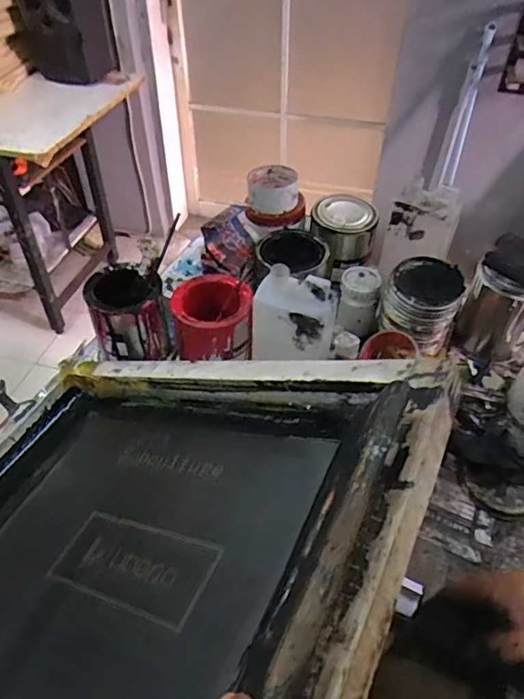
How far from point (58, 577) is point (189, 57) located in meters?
2.16

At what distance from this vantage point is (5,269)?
6.313 feet

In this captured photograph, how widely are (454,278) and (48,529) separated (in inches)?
24.60

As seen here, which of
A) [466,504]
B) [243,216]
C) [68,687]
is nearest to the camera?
[68,687]

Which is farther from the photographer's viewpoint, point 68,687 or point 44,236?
point 44,236

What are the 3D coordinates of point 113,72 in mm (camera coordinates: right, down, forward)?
(-562, -1048, 1948)

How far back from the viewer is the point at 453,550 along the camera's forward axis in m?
0.63

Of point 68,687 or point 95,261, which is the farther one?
point 95,261

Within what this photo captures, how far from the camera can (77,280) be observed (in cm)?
212.8

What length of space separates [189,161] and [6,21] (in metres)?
0.90

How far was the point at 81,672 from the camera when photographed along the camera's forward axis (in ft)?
1.28

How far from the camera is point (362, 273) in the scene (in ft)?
2.66

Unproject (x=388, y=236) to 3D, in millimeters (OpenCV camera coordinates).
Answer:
(202, -181, 823)

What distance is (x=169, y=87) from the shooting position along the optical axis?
2.18m

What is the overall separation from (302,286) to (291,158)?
1.92 m

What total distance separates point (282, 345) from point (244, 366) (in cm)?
11.9

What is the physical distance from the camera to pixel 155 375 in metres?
0.62

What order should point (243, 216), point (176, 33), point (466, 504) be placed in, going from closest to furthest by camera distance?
point (466, 504)
point (243, 216)
point (176, 33)

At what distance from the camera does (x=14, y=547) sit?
54.3 centimetres

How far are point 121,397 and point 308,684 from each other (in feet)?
1.56

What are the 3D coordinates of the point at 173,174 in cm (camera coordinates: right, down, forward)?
(-42.0, -83.2, 244.6)

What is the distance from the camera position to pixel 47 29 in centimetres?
168.6

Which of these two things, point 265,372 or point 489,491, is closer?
point 265,372
